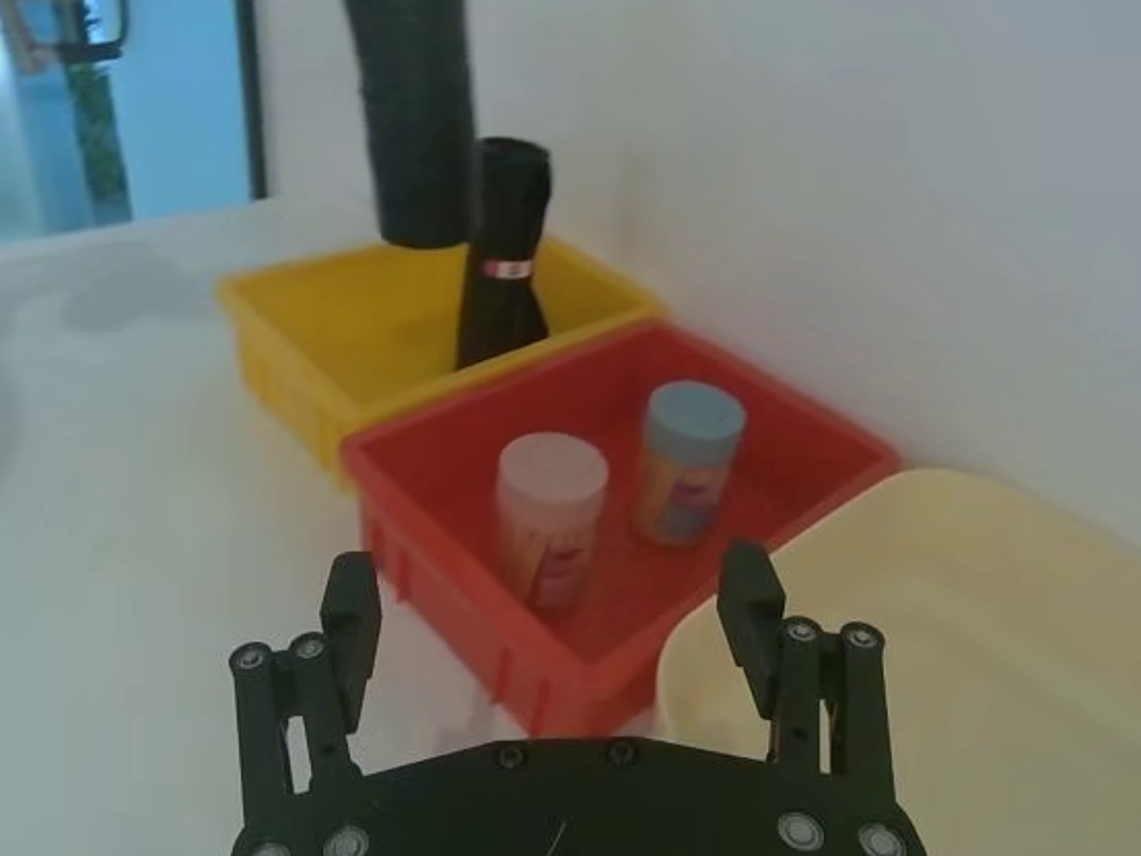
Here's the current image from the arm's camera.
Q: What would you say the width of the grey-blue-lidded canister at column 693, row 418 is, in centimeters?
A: Approx. 4.3 centimeters.
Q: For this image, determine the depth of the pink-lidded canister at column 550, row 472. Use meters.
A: Approx. 0.361 meters.
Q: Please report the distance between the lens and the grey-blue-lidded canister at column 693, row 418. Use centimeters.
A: Approx. 40.6 centimeters.
